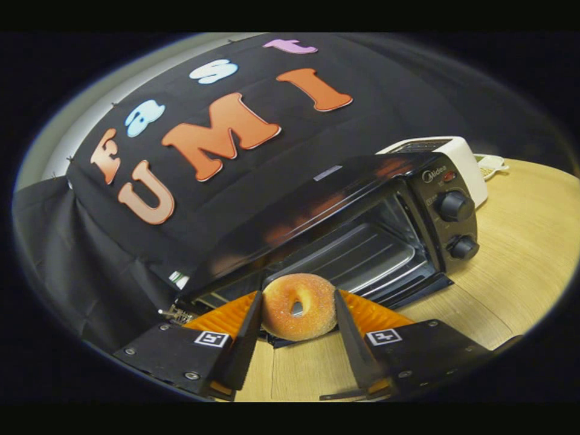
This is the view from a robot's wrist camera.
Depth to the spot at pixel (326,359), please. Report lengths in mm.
191
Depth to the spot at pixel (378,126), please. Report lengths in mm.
592
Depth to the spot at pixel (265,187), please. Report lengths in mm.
699
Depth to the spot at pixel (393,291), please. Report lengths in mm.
200
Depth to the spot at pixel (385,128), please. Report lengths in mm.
592
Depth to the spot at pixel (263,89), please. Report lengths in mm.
548
